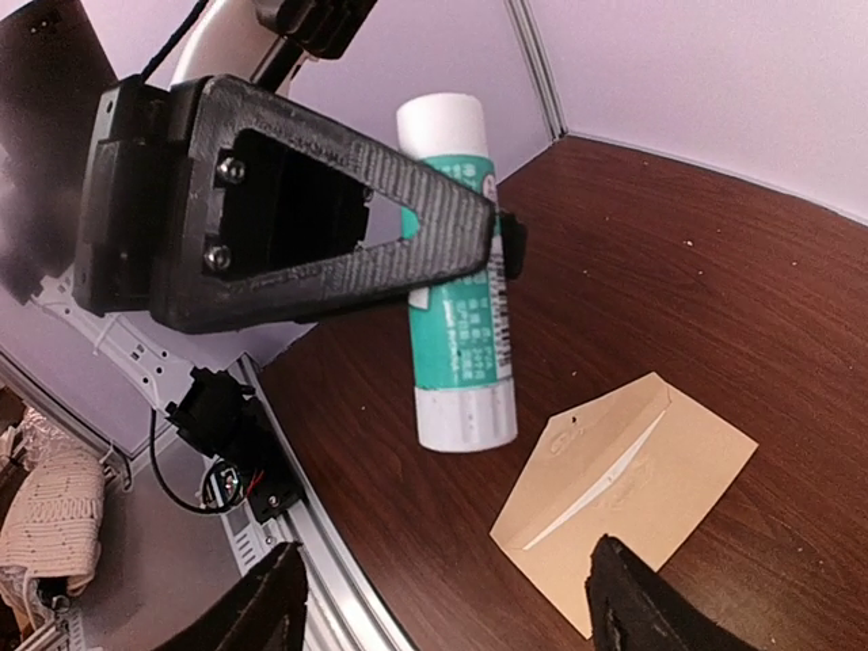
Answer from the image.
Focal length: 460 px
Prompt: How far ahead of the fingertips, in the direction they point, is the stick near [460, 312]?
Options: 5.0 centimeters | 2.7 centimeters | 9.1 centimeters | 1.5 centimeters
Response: 2.7 centimeters

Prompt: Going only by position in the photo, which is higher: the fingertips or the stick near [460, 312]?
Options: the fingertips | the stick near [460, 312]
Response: the stick near [460, 312]

